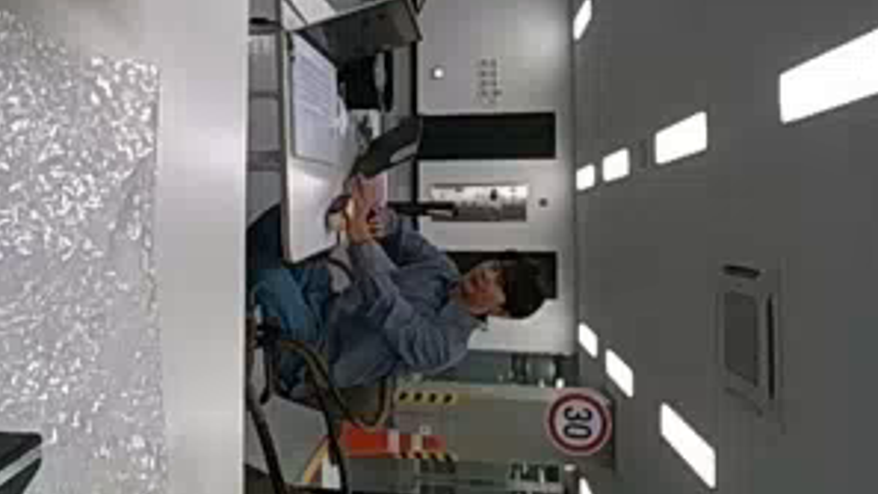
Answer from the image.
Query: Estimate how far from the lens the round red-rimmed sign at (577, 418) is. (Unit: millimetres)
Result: 4594
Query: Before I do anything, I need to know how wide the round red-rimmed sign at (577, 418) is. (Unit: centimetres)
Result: 45.6
